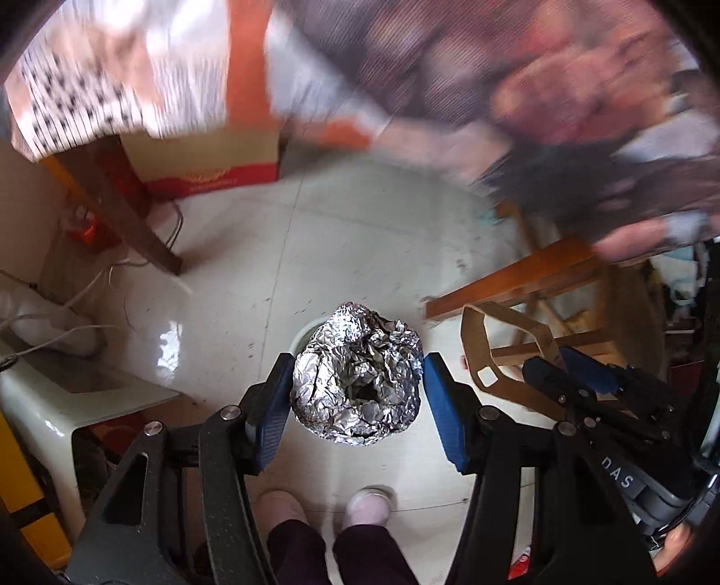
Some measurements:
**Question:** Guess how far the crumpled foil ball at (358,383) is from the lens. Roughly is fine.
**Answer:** The camera is 4 in from the crumpled foil ball at (358,383).

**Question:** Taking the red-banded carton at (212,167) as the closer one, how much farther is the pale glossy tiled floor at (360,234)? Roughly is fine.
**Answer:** Depth difference is 7 in.

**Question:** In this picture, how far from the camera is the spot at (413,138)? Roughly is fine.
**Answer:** Depth: 5 in.

